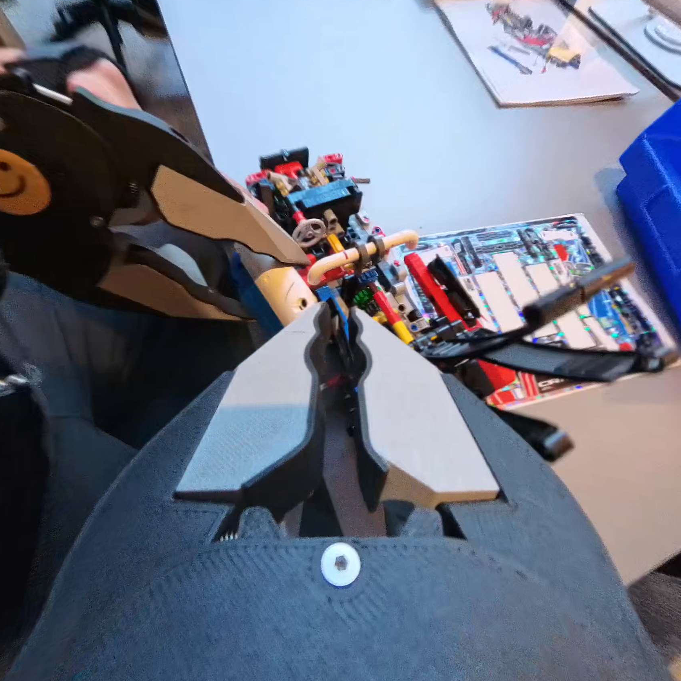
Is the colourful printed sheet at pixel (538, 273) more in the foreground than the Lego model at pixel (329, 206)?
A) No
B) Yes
A)
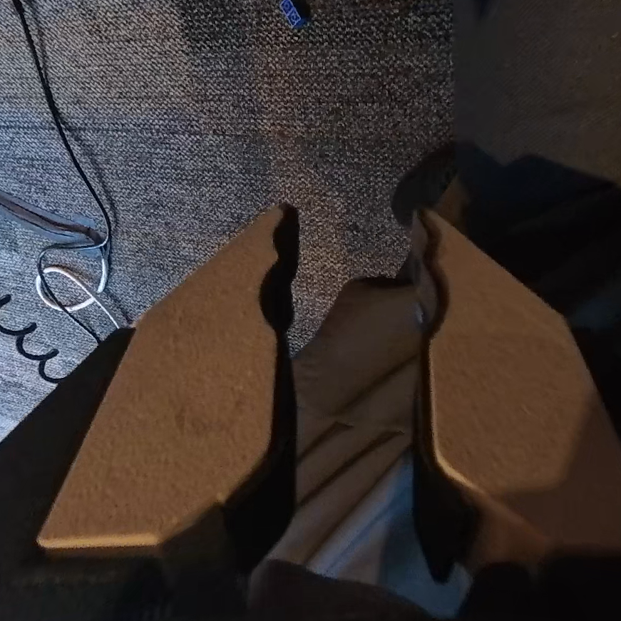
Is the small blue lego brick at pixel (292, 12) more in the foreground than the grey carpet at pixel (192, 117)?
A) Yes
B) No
A)
